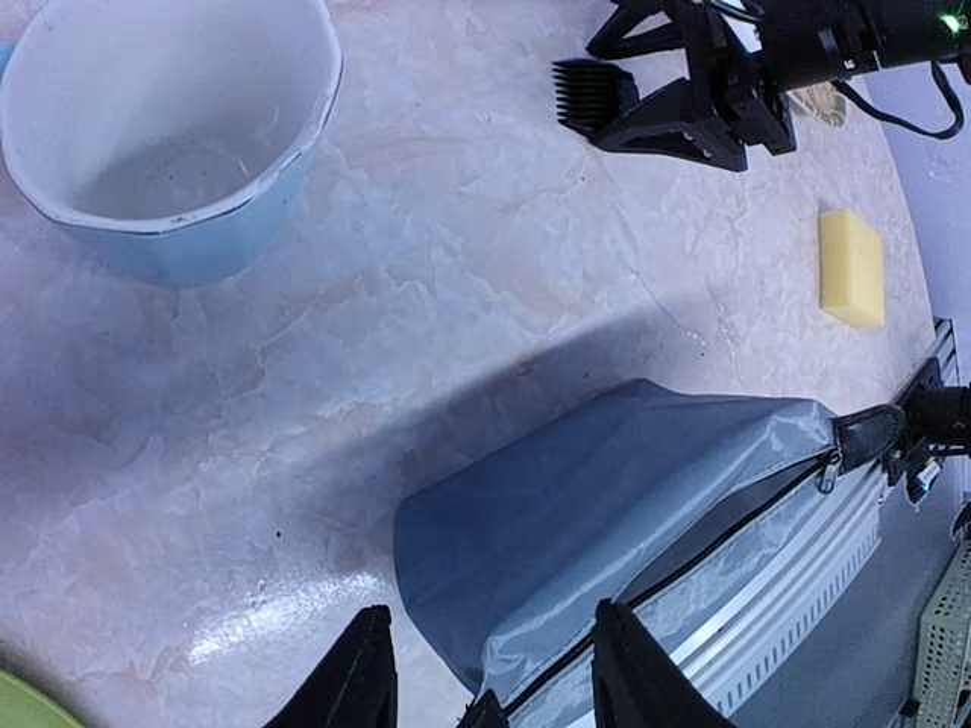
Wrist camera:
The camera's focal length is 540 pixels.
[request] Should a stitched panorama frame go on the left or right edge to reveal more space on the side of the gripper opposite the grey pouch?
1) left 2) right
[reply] 1)
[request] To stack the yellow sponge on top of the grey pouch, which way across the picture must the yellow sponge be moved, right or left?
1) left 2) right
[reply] 1)
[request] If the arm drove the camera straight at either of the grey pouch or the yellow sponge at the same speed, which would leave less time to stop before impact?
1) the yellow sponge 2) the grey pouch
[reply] 2)
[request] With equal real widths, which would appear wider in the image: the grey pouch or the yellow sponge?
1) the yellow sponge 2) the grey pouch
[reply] 2)
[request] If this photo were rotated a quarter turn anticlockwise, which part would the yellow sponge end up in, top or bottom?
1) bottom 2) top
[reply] 2)
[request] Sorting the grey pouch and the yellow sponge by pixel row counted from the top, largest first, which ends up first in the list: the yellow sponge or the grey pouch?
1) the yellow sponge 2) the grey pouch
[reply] 2)
